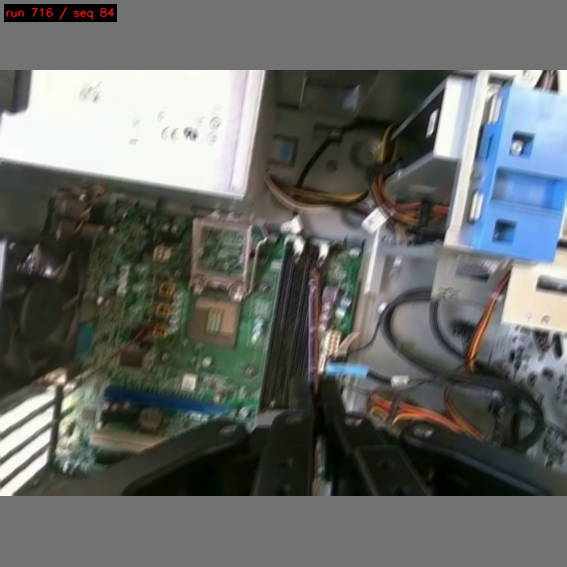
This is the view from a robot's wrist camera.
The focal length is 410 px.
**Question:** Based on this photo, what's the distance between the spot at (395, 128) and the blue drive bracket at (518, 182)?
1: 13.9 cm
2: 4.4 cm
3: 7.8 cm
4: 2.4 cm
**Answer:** 1

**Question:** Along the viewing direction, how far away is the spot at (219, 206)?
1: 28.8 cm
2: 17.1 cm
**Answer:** 1

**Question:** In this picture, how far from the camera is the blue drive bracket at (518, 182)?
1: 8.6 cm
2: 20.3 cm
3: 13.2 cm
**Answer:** 2

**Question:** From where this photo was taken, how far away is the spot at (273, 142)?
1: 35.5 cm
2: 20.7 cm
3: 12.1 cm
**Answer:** 1

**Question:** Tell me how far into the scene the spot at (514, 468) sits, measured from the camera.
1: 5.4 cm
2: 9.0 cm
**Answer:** 2

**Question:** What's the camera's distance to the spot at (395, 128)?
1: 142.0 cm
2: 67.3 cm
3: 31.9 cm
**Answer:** 3

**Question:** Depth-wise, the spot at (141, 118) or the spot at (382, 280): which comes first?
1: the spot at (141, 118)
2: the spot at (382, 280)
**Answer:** 1

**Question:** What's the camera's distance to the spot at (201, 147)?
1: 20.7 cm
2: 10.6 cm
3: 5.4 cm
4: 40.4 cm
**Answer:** 1

